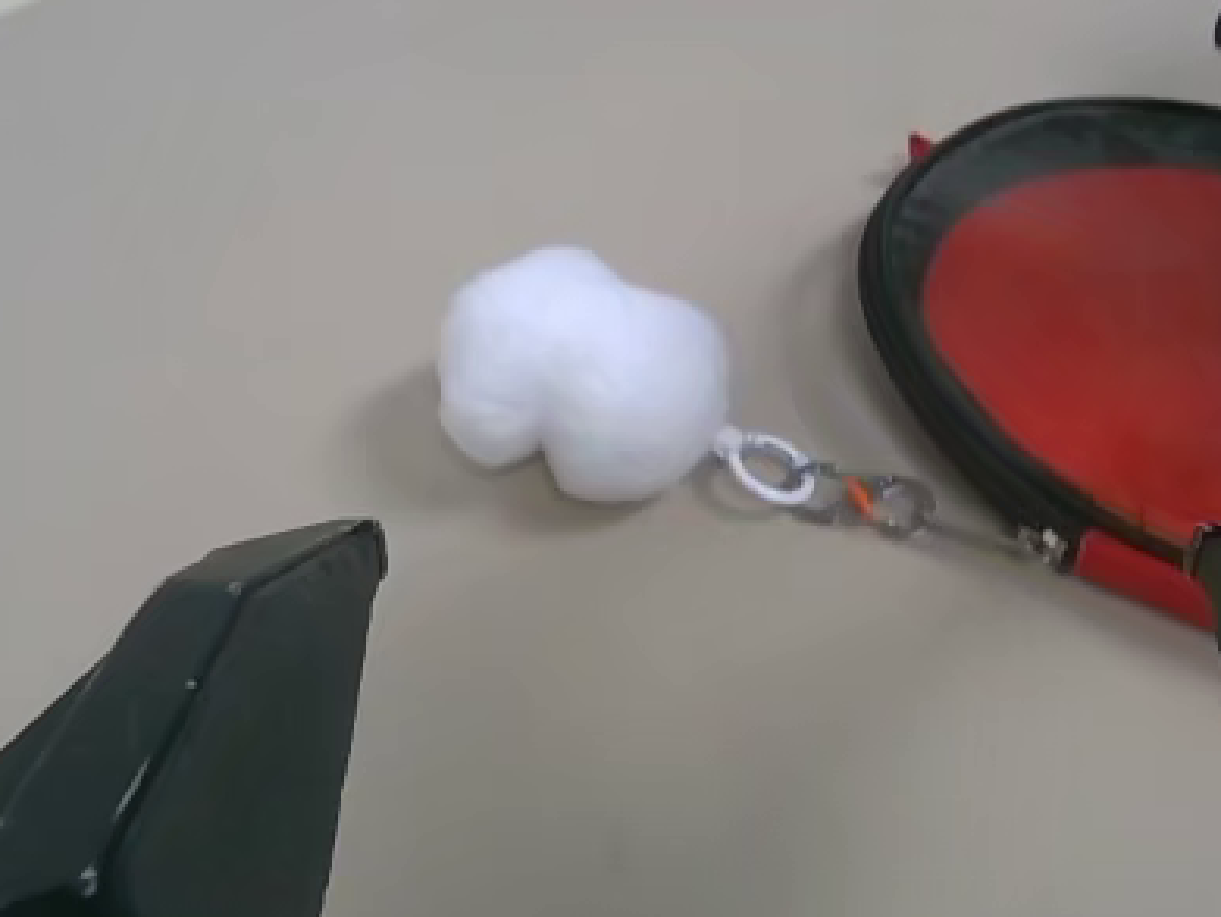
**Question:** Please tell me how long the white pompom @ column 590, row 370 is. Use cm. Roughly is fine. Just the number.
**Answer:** 6

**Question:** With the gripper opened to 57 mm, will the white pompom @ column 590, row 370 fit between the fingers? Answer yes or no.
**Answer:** Yes

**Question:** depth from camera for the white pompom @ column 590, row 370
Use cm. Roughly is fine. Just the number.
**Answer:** 26

